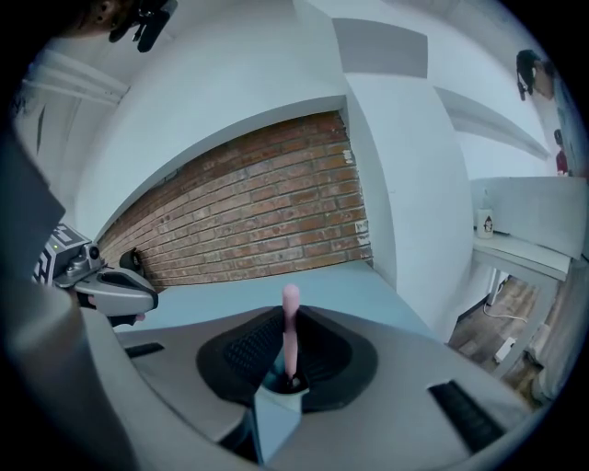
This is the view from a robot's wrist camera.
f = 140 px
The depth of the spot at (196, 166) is 59.6 cm.
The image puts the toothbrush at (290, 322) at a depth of 10.5 cm.
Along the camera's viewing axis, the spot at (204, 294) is 57.7 cm out.
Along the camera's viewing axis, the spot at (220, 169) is 58.6 cm out.
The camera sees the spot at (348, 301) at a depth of 35.3 cm.
